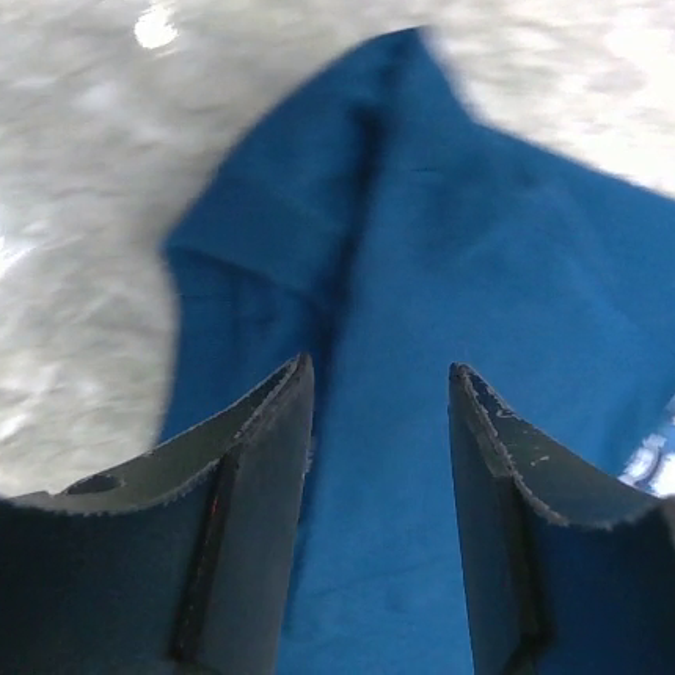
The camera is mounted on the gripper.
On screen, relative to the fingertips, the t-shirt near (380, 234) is higher.
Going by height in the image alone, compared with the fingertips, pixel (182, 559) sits lower.
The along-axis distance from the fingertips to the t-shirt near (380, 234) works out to 0.06 metres.
